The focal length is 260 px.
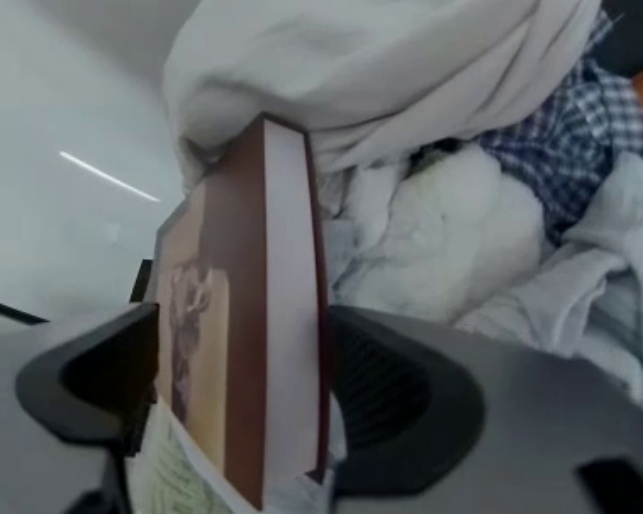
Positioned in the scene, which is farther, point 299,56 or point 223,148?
point 223,148

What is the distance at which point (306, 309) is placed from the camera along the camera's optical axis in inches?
3.60

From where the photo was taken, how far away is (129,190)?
0.634 meters

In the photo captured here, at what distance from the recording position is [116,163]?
472 millimetres

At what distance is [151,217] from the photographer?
82.6 cm

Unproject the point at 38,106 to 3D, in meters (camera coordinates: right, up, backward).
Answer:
(-0.548, 0.268, -0.238)

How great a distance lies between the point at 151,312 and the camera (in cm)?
7.7

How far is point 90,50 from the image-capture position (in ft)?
0.540

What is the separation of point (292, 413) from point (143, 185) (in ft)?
2.463

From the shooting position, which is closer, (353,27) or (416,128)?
(353,27)

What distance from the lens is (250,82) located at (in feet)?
0.277

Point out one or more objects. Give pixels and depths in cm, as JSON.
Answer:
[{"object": "book", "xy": [224, 263], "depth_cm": 10.2}]

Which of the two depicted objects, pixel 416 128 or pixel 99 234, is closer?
pixel 416 128

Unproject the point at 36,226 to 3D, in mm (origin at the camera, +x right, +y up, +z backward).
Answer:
(-1073, 35, -599)

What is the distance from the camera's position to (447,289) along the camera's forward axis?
0.112 meters

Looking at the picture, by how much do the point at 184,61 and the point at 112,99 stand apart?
341 mm

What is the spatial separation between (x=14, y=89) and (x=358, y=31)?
63.1 cm

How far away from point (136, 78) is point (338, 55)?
1.119 ft
